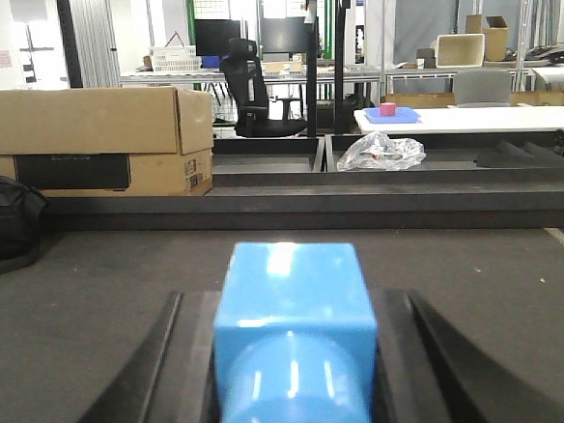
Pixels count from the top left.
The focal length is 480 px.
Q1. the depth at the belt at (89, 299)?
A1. 29.5 inches or so.

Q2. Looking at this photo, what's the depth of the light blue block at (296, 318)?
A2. I'd estimate 3.4 inches.

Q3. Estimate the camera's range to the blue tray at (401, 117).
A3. It's 79.9 inches away.

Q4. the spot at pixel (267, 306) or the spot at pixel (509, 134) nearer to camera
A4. The spot at pixel (267, 306) is closer.

